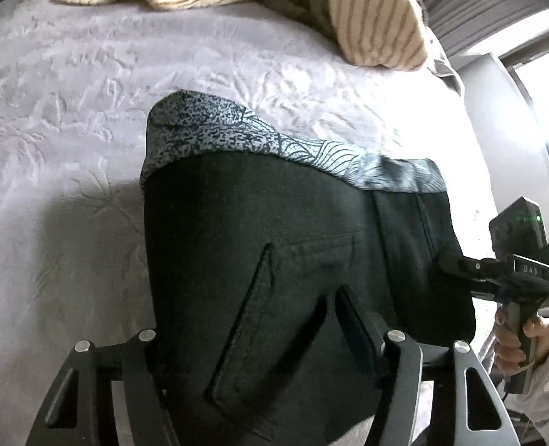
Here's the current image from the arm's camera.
Query: Estimate the true distance between the spot at pixel (x=372, y=299) and the spot at pixel (x=226, y=81). I need it in millimeters.
Result: 206
Query: Quick one: depth of the spot at pixel (x=78, y=244) (millimeters)?
Result: 114
Query: The spot at pixel (x=118, y=64) nearer to the lens than the spot at pixel (x=249, y=395)?
Result: nope
Query: If I'm looking through this camera, how far away is the spot at pixel (x=117, y=195) (millimeters)?
Result: 132
Query: does the spot at pixel (x=419, y=349) sit closer to the lens than the spot at pixel (x=226, y=81) does
Result: yep
